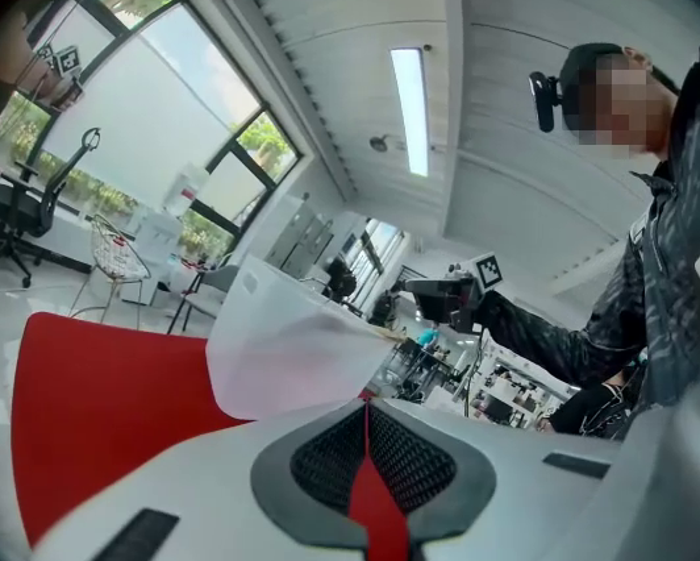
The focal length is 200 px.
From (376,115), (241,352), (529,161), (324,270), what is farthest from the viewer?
(324,270)

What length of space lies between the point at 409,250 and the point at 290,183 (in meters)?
2.873

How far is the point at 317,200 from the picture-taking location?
329.2cm

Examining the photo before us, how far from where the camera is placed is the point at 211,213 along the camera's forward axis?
7.700ft

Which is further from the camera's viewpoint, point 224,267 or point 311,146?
point 311,146

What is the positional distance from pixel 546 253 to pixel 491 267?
9.435ft

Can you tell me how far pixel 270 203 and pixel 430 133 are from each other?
226.1cm

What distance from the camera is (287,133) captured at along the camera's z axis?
8.334 feet

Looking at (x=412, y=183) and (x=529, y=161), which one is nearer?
(x=529, y=161)

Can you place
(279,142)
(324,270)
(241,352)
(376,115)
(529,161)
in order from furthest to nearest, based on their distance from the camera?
1. (324,270)
2. (279,142)
3. (376,115)
4. (529,161)
5. (241,352)

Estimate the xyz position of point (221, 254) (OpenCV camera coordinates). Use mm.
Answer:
(-1920, -408, 2745)

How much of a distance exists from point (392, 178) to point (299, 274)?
2.033 meters

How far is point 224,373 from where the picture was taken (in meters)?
0.264

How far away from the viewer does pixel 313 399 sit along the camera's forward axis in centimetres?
35.9

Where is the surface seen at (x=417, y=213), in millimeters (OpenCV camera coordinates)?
(1147, -1162, 3240)

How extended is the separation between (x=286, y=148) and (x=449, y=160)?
2.331 meters

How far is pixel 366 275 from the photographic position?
14.940ft

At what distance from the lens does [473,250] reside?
281.0 centimetres

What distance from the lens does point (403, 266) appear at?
4.349 metres

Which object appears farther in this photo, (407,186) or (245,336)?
(407,186)

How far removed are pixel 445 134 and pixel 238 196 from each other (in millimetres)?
2664

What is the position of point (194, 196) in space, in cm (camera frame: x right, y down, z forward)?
(-147.2, -80.7, 158.3)

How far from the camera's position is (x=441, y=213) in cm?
255.3
